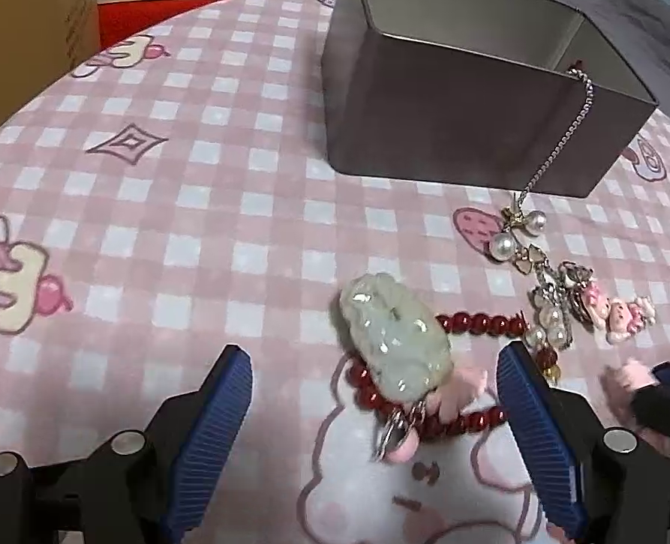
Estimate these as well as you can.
Question: the depth at the spot at pixel 372,69, in millimetres? A rough figure will do. Leave out the unit.
Answer: 146

Question: the depth at the spot at pixel 469,95, in millimetres? A rough figure will do. Leave out the unit.
Answer: 156

Question: the spot at pixel 250,19 vs the spot at pixel 588,342, which is further away
Answer: spot at pixel 250,19

Question: Which is the more faraway one, the spot at pixel 297,477 or the spot at pixel 286,16?
Answer: spot at pixel 286,16

Question: Say the depth of the spot at pixel 79,372. Measure in millimetres. A rough figure will do. Leave out the unit.
Answer: 124

Question: What distance is there between the spot at pixel 286,16 and the spot at pixel 588,342, in millimetres? A rough figure will do. Leave out the unit.
Answer: 242

